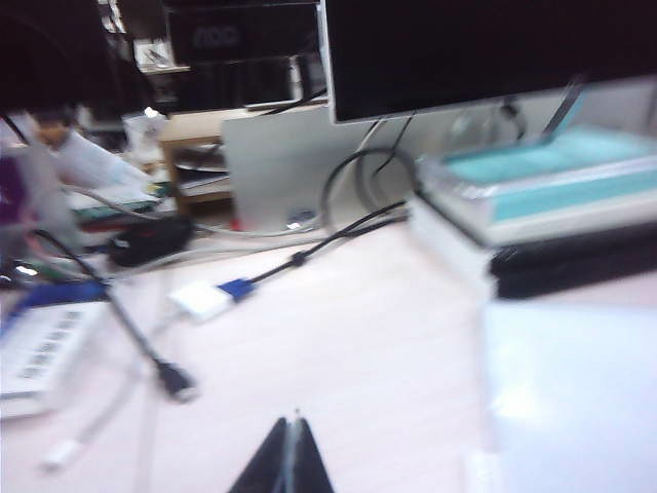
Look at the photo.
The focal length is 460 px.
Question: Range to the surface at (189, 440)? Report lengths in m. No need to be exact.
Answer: 0.34

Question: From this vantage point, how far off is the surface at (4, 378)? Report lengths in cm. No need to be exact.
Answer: 38

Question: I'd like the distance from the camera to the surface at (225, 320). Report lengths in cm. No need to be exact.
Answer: 47

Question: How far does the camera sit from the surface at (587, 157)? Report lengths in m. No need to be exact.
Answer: 0.55

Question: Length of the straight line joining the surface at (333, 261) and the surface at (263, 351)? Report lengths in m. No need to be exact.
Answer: 0.18

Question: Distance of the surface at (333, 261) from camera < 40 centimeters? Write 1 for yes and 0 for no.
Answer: 0

